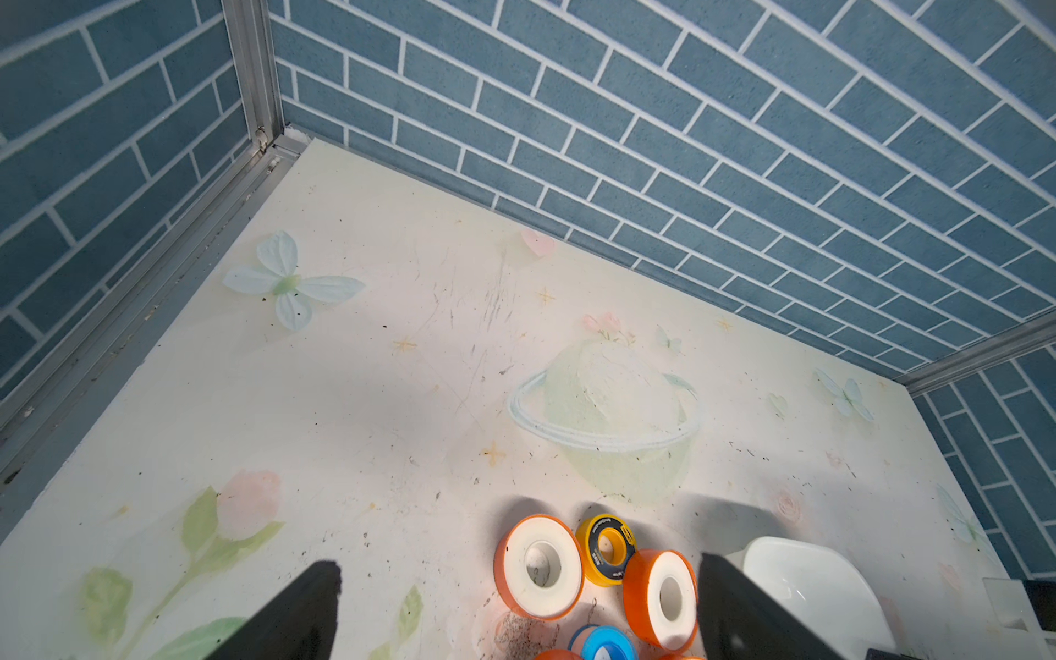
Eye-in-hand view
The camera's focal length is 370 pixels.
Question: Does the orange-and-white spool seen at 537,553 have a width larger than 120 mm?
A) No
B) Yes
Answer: A

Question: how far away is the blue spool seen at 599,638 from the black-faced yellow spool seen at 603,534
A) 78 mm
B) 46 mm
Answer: A

